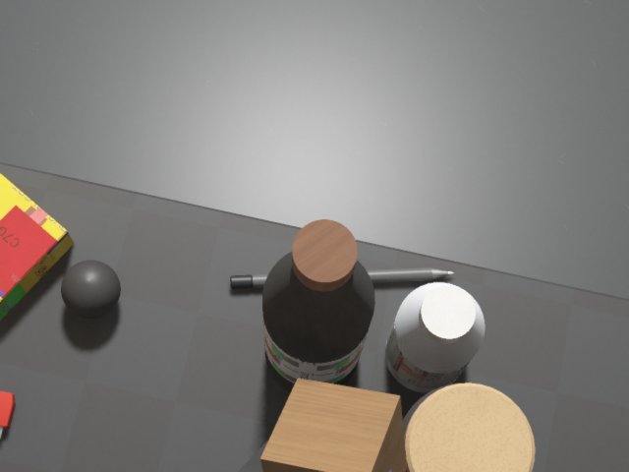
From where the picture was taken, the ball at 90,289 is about 76.1 centimeters away.
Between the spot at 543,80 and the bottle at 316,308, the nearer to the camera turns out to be the bottle at 316,308.
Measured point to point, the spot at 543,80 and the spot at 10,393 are 115.9 centimeters apart.
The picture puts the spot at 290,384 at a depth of 75.7 centimeters.
